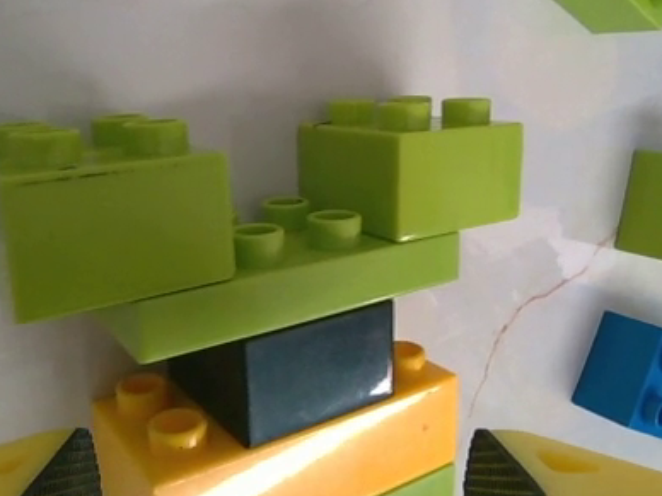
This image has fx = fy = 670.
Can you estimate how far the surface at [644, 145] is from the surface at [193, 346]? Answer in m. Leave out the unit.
0.171
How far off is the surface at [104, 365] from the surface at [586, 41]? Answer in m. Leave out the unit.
0.150
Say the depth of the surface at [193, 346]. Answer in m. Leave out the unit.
0.096
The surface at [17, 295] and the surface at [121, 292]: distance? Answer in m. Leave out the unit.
0.013
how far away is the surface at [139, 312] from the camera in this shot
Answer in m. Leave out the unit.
0.090
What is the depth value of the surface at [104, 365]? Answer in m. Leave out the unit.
0.122
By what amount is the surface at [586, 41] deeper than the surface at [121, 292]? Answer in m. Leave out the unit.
0.098
